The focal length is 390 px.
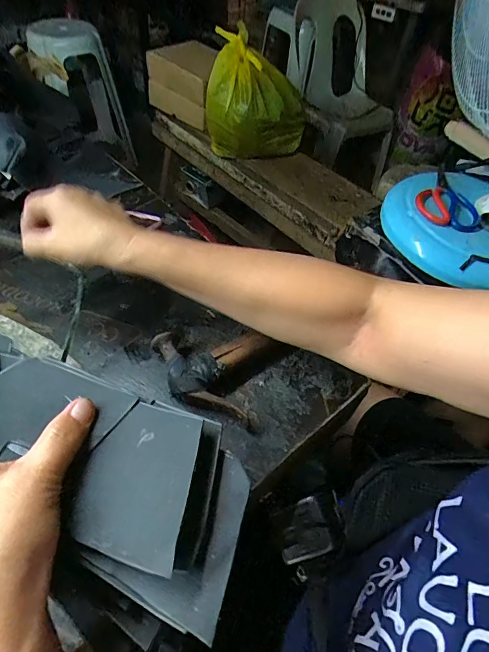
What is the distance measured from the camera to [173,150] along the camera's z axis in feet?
4.604

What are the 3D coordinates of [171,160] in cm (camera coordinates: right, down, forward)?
(-27.3, -62.0, 146.0)

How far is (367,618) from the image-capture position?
0.868 ft

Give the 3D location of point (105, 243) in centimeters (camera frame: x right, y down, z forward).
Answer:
(-11.9, -7.0, 33.3)

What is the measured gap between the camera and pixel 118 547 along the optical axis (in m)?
0.183

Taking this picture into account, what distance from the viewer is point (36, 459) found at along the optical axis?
197mm

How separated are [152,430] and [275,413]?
162mm

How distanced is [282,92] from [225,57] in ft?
0.684

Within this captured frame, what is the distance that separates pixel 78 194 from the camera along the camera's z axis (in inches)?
14.21

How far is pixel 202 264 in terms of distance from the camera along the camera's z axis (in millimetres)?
339

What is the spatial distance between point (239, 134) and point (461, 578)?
1124mm

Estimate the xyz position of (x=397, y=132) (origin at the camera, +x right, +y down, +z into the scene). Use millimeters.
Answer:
(670, -843, 1698)

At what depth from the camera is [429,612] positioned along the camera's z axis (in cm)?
21.4

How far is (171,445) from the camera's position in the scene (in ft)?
0.696

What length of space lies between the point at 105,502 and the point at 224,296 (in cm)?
19.5

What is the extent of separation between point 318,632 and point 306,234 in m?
0.890

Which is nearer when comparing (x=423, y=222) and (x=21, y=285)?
(x=21, y=285)

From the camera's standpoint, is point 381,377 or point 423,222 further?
point 423,222

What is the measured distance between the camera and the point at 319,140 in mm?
1749

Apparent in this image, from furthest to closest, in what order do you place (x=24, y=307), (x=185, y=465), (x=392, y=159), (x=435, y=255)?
(x=392, y=159) → (x=435, y=255) → (x=24, y=307) → (x=185, y=465)

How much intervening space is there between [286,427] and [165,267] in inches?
7.14

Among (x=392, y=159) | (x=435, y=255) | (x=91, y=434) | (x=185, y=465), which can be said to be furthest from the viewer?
(x=392, y=159)

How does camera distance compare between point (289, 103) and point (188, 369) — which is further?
point (289, 103)
